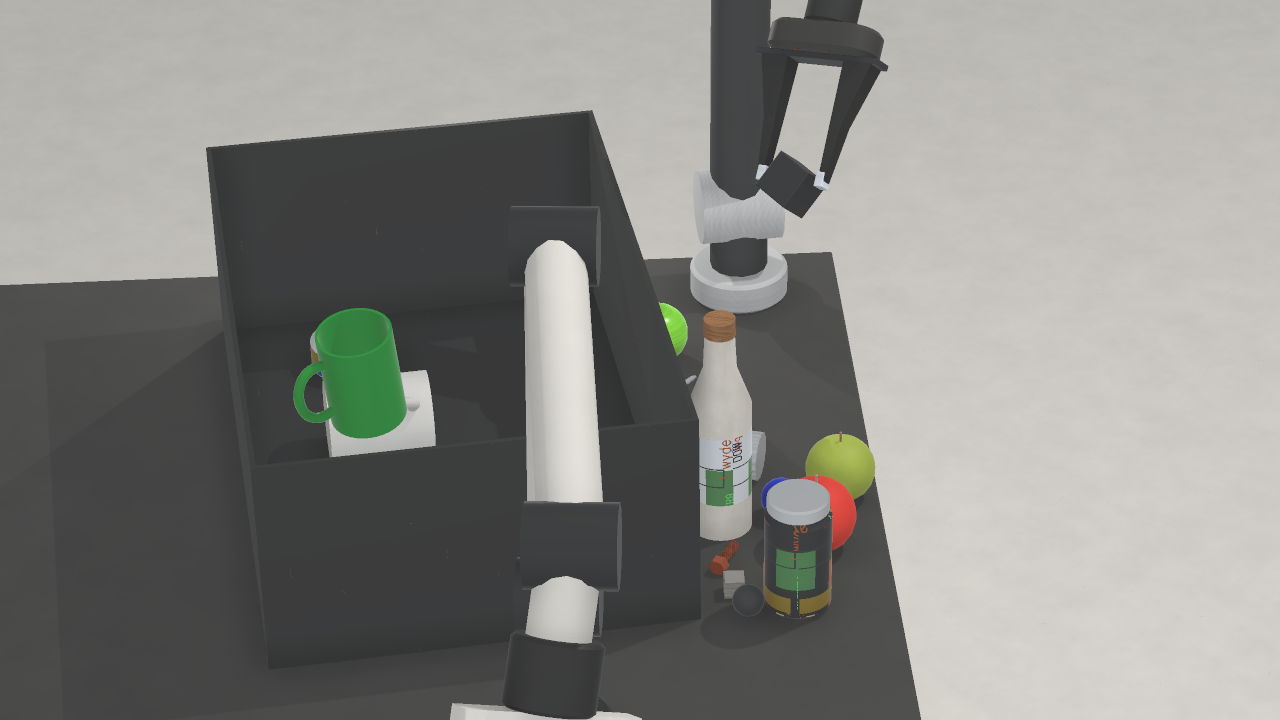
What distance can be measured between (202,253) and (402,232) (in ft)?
5.073

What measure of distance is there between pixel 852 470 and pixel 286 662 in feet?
1.901

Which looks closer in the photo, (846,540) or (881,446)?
(846,540)

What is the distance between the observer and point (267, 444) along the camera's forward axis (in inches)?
135.46

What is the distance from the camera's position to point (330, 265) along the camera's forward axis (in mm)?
3607

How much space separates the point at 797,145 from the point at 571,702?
284.9cm

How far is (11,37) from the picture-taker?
5.709 m

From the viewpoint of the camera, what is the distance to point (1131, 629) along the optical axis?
4270 mm

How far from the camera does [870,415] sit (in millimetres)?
4692

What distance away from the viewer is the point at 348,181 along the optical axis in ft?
11.675

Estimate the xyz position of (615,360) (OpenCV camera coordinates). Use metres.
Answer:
(-0.025, 0.001, 3.558)

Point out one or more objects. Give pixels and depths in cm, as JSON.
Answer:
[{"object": "block", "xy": [732, 582], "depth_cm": 320.1}]

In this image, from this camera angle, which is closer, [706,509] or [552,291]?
[552,291]

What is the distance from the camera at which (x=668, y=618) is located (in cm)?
317.8

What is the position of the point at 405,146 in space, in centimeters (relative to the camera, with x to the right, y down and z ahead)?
(-24.2, -22.0, 354.9)

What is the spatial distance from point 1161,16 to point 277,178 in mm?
2517

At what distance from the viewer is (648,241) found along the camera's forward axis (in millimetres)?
5102

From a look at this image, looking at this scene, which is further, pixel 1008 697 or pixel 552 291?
pixel 1008 697
